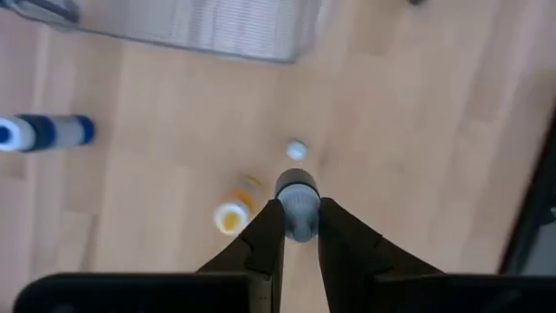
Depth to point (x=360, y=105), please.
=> From the lens, point (x=360, y=105) is about 32.5 centimeters away.
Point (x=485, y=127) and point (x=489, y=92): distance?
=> The distance separating point (x=485, y=127) and point (x=489, y=92) is roughly 3.7 centimeters.
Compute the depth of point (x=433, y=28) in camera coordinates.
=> The distance between the lens and point (x=433, y=28) is 31.2 centimeters.
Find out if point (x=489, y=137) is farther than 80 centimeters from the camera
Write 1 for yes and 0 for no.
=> 0
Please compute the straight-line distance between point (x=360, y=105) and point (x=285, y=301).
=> The direct distance between point (x=360, y=105) and point (x=285, y=301) works out to 24.4 centimeters.
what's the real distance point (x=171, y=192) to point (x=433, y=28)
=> Taking depth into account, point (x=171, y=192) and point (x=433, y=28) are 33.3 centimeters apart.
